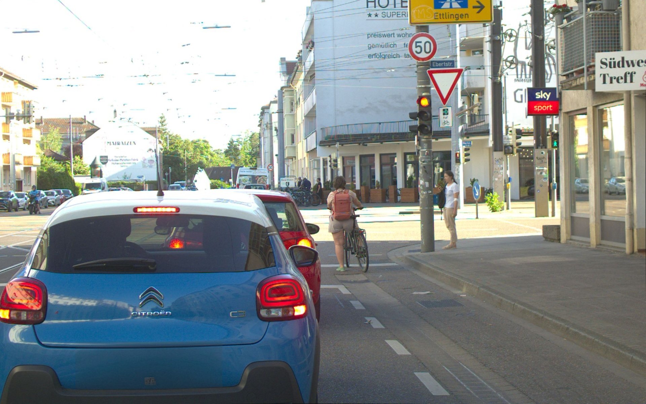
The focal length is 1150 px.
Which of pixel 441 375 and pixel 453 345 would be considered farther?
pixel 453 345

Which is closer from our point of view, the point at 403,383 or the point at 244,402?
the point at 244,402

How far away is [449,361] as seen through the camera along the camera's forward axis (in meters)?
10.1

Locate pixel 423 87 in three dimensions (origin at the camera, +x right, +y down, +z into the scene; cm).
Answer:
(663, -707, 7426)

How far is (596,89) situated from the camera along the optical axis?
62.5ft

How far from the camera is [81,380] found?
5500 millimetres

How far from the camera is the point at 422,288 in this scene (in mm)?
16903

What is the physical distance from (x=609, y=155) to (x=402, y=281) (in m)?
5.25

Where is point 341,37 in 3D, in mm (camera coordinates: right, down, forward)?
(1317, -10232, 74055)

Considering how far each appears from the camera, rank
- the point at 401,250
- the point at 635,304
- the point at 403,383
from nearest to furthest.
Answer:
the point at 403,383
the point at 635,304
the point at 401,250

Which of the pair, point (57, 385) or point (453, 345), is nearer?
point (57, 385)

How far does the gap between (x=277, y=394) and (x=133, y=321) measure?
779 mm

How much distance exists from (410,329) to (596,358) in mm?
2909

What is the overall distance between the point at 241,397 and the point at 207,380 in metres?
0.18

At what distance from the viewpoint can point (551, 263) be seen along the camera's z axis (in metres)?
18.0

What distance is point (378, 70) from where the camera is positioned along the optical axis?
74.0 m

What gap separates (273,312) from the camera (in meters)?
5.71

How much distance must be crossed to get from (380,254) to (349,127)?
50.0 metres

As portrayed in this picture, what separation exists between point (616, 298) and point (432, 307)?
2.36 meters

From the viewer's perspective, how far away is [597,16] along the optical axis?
19.2 metres

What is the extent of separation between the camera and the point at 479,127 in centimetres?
7196

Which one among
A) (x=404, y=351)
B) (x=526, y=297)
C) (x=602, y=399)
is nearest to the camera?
(x=602, y=399)

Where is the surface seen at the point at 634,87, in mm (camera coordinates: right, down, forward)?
(4810, -1675, 17660)
